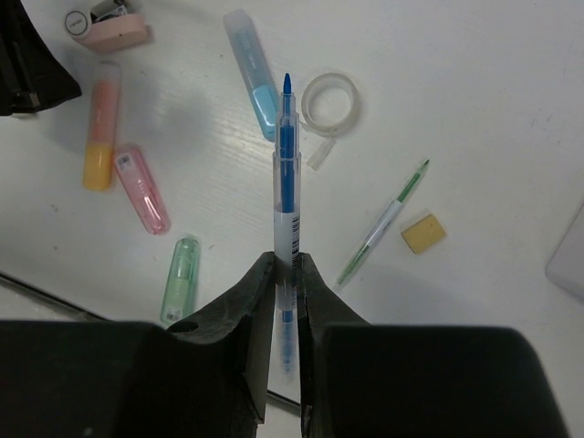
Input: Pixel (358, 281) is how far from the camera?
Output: about 334 millimeters
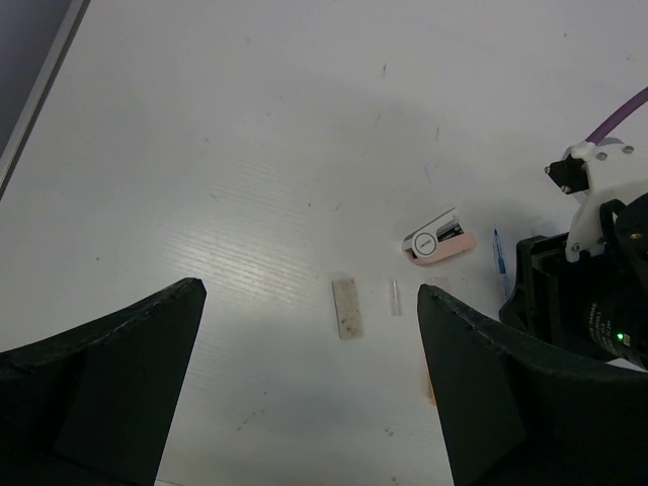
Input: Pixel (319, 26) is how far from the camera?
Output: about 413 millimeters
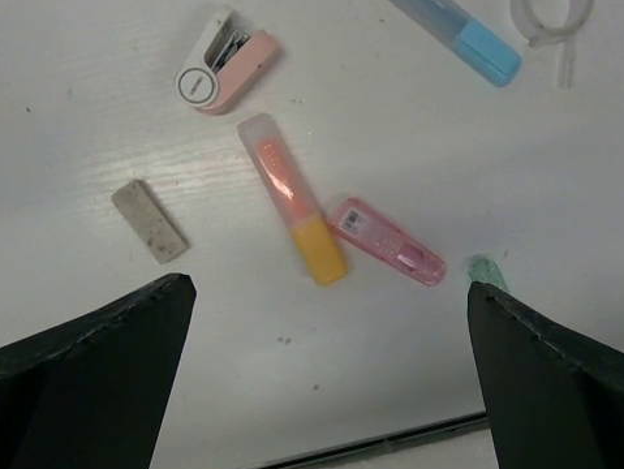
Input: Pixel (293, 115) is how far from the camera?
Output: about 337 millimeters
